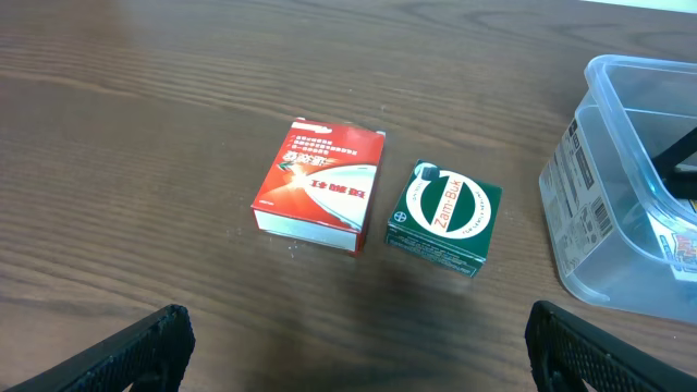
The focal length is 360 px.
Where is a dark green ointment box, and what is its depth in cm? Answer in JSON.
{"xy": [443, 213], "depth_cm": 22.7}
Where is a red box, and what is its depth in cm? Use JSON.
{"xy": [310, 205], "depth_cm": 22.3}
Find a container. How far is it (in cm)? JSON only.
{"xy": [623, 227], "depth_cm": 16.8}
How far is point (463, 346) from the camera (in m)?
0.203
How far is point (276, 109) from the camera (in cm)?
32.2
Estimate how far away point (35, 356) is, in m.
0.189
